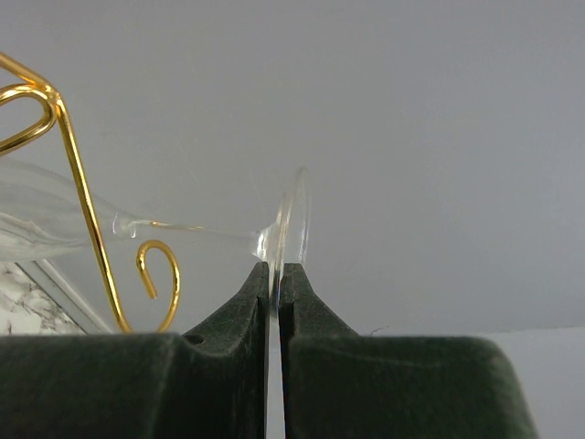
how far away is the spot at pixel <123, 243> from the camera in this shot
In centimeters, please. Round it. roughly 44 cm
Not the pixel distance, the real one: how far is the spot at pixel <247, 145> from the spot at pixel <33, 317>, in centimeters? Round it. roughly 34 cm
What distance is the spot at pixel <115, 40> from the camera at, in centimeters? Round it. roughly 30 cm
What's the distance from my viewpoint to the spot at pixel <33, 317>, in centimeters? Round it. roughly 43 cm
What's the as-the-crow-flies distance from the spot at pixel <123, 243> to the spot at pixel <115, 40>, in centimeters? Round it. roughly 24 cm
